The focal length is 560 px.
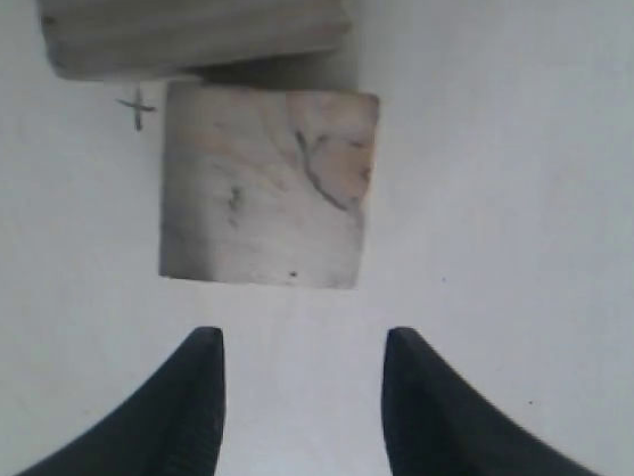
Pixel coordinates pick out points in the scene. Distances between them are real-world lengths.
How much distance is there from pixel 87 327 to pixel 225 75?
0.255 feet

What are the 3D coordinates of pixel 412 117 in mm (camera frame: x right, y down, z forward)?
(24, -30, 141)

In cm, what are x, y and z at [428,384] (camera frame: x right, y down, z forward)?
(1.8, 2.4, 9.4)

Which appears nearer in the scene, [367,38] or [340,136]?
[340,136]

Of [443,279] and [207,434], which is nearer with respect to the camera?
[207,434]

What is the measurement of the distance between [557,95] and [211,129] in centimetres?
8.9

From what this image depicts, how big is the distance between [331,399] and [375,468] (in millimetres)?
27

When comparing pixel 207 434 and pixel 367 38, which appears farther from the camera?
pixel 367 38

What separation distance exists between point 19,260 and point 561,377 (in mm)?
152

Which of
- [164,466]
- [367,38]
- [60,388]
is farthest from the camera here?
[60,388]

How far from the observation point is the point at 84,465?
0.07m

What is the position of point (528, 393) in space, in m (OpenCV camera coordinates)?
(0.060, 0.044, 0.166)

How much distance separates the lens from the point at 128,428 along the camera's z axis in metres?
0.08

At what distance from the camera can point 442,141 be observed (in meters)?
0.14

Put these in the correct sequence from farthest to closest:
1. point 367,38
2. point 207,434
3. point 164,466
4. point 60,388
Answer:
point 60,388, point 367,38, point 207,434, point 164,466

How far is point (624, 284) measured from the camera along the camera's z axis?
0.515 feet

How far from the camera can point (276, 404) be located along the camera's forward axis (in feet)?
0.53

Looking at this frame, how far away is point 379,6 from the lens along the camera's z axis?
0.438 feet

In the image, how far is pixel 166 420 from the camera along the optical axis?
0.266ft

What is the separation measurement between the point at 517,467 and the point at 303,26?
7.0cm

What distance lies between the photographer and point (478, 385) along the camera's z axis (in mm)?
164

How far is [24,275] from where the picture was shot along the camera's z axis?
0.487 ft

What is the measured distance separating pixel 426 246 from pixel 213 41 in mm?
84
